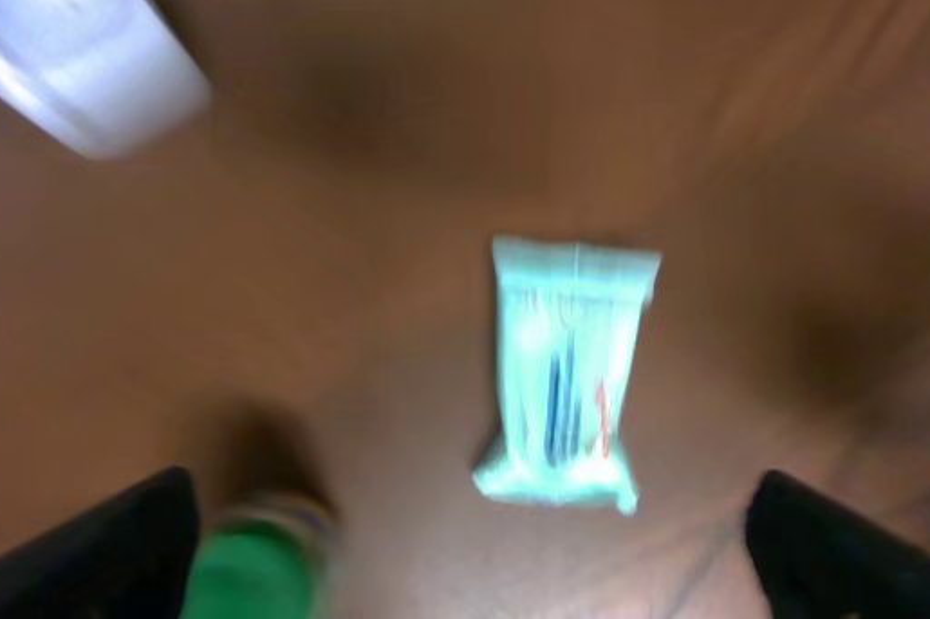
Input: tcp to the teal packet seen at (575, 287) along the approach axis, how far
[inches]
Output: 8.0 inches.
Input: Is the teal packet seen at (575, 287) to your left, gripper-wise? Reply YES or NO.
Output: NO.
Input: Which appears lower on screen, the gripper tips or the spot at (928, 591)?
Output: The spot at (928, 591).
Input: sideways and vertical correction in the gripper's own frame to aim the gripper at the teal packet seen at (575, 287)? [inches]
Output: Right 2.2 inches, down 2.3 inches.
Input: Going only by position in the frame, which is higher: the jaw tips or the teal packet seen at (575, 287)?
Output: The teal packet seen at (575, 287).
